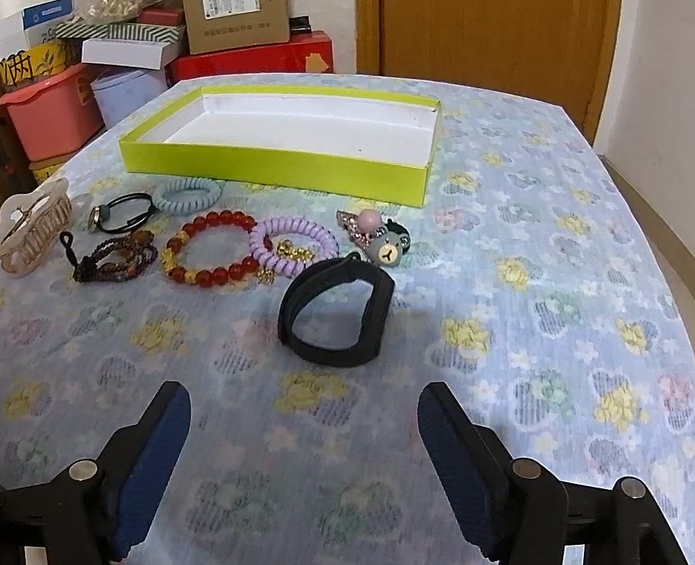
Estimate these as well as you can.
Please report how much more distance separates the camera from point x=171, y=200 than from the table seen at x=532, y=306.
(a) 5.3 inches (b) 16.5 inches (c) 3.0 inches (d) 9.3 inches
c
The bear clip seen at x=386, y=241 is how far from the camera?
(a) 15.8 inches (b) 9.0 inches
b
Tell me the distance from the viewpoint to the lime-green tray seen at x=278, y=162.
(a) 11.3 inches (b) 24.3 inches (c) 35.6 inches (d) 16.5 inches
a
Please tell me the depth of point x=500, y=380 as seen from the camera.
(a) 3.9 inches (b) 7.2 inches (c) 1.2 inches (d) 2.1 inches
b
